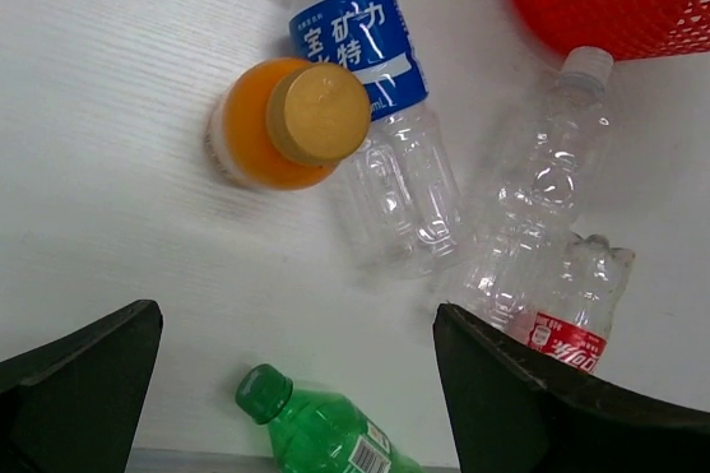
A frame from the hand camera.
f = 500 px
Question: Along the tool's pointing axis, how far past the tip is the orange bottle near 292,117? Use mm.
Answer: about 80 millimetres

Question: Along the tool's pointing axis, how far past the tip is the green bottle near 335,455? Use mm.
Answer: about 11 millimetres

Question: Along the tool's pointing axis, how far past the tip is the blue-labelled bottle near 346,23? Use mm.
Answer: about 174 millimetres

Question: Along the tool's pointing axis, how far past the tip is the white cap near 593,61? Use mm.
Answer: about 236 millimetres

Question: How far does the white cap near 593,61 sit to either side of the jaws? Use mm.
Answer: right by 195 millimetres

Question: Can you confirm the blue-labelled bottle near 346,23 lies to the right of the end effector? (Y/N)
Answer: Y

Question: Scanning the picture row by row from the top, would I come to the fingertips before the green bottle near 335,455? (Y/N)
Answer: Y

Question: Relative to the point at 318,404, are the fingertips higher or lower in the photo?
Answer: higher

